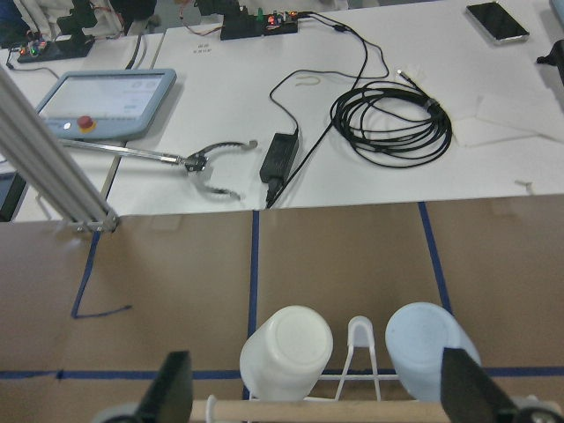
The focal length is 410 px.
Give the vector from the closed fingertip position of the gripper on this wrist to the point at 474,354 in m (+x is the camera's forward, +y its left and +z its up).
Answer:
(0.213, -0.162, -0.073)

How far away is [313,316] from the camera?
0.348m

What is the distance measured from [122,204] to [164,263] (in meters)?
0.231

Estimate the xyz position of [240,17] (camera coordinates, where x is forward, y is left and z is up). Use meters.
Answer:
(1.016, 0.108, 0.482)

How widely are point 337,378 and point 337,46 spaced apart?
2.523ft

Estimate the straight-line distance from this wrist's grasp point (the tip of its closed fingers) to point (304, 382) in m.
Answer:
0.183

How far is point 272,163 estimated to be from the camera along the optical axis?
2.373 ft

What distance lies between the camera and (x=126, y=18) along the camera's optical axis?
1.203 meters

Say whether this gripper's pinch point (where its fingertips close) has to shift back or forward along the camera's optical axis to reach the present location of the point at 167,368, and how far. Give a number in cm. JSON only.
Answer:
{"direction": "back", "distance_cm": 2.8}

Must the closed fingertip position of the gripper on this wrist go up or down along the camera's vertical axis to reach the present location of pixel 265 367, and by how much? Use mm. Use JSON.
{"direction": "down", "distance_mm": 67}

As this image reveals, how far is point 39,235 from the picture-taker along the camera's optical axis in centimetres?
62.9

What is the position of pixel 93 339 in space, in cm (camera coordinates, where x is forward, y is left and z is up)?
(51.9, 24.1, -16.2)

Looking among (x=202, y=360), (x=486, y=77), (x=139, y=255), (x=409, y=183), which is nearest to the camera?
(x=202, y=360)

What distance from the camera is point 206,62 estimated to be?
3.232 ft

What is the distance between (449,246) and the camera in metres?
0.536

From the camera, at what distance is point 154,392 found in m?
0.117

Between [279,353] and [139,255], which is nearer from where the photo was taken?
[279,353]

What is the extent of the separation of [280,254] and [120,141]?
1.532 ft

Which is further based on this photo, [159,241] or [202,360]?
[159,241]

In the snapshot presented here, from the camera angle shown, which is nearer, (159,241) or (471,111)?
(159,241)

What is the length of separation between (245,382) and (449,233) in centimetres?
34.0

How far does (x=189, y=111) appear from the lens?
88.2 centimetres

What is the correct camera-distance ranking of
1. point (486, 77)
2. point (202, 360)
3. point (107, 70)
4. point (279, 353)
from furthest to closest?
point (107, 70) > point (486, 77) > point (202, 360) > point (279, 353)

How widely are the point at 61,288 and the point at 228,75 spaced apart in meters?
0.592

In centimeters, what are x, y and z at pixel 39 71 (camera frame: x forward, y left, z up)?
(104.8, 62.8, 35.9)

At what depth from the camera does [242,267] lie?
555mm

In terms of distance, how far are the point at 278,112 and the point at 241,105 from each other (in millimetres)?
85
